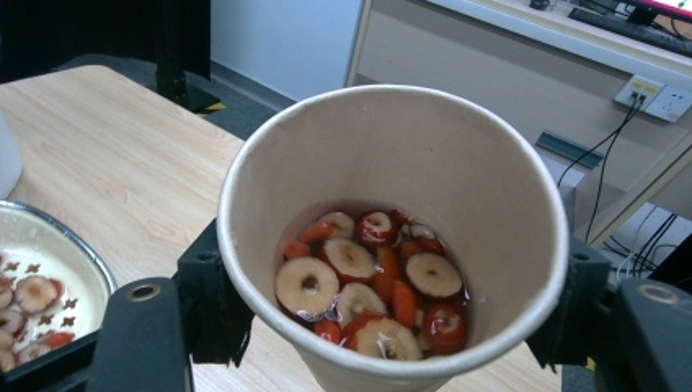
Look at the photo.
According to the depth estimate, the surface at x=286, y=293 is 9.2cm from the camera.
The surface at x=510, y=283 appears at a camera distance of 8.4cm.
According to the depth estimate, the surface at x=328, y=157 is 11.3cm from the camera.
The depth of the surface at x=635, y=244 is 146.6cm.
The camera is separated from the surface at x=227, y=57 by 179.2cm.
